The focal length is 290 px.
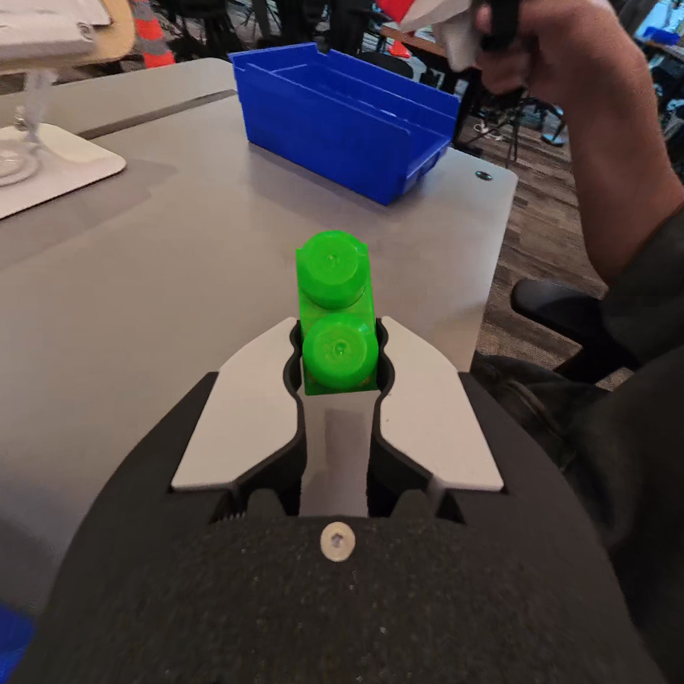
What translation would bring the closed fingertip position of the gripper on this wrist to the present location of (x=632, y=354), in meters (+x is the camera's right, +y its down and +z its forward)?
(0.349, 0.025, 0.201)

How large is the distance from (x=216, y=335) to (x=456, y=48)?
1.077 ft

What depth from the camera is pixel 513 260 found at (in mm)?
1684

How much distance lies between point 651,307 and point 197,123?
2.238ft

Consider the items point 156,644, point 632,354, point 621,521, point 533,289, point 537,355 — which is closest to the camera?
point 156,644

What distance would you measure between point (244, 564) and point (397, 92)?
64.8 cm

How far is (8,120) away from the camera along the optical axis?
391 mm

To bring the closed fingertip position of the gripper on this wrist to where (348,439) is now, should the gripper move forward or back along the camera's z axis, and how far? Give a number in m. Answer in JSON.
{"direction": "forward", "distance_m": 0.081}

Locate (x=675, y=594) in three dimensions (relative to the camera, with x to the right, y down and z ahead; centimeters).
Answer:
(21.2, 16.0, 18.2)

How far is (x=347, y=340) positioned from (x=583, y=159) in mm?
368

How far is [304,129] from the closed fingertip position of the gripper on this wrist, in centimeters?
39.6

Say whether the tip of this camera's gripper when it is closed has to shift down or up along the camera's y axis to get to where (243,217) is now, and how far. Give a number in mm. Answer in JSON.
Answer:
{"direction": "up", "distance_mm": 146}

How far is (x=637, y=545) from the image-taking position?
0.696ft

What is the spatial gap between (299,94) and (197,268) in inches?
10.70

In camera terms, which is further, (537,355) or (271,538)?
(537,355)

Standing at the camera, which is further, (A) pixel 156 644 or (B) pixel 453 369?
(B) pixel 453 369

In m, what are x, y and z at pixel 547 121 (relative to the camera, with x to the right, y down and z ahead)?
(2.490, -2.671, 3.473)

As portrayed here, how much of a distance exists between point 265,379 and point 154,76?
2.591ft

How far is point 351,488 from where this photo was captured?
0.671 ft

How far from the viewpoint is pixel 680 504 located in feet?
0.657

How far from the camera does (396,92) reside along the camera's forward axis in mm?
490

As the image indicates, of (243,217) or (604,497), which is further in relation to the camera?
(243,217)

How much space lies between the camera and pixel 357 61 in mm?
487

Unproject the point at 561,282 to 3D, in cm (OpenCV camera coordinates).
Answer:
(125.0, -34.0, 163.5)

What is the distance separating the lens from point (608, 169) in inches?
11.25

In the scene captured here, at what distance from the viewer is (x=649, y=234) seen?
0.963 ft

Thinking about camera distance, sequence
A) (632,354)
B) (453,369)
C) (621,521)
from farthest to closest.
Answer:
(632,354) > (621,521) > (453,369)
